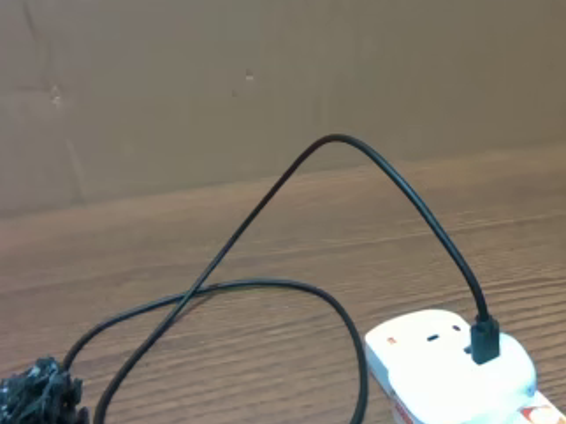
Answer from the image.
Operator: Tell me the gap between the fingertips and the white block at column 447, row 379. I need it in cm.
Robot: ~19.0 centimeters
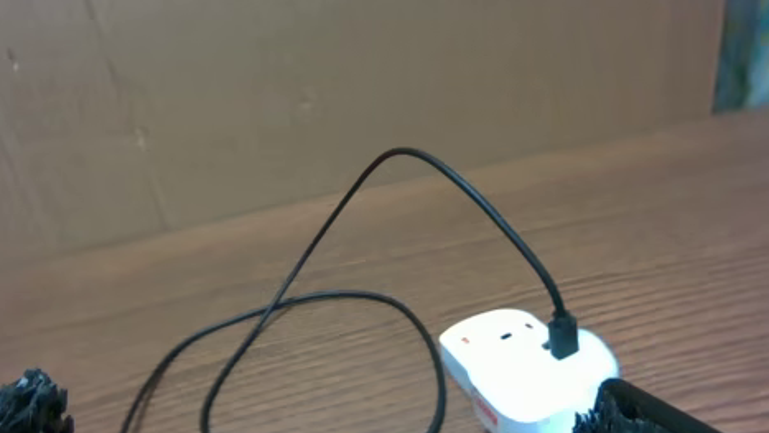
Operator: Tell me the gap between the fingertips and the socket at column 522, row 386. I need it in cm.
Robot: ~19.2 centimeters
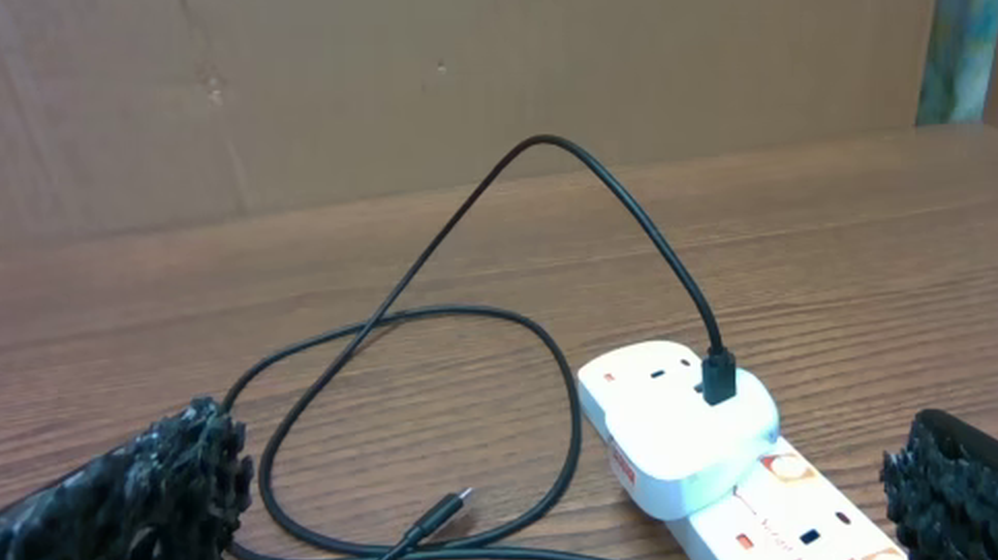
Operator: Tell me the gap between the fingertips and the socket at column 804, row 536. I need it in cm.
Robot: ~19.9 centimeters
